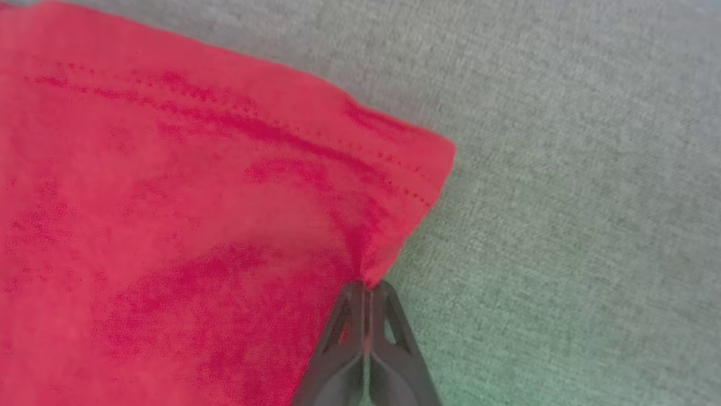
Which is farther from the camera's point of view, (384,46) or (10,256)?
(384,46)

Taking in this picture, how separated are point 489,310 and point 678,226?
0.216 ft

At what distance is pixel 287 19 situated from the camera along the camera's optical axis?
126mm

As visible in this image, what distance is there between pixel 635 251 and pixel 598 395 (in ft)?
0.146

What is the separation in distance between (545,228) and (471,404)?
0.056 m

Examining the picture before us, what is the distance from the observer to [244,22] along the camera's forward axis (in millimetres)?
124

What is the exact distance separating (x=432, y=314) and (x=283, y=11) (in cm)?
10.4

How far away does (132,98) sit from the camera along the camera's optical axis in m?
0.106

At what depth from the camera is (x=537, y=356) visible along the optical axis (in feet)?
0.372

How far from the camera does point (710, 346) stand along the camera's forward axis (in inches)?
4.57

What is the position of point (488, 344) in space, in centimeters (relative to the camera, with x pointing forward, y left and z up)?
(11.3, -3.7, -4.1)

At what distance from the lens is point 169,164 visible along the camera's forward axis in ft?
0.337

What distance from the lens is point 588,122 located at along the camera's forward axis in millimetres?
123

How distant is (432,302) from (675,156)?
8.8 centimetres

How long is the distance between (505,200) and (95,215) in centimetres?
11.3

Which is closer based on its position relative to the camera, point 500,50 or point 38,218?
point 38,218

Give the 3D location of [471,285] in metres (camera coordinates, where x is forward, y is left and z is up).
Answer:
(0.115, -0.033, -0.024)

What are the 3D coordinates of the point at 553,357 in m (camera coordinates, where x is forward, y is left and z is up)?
(0.113, -0.057, -0.046)

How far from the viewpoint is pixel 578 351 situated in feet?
0.374

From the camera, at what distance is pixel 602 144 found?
0.400 feet
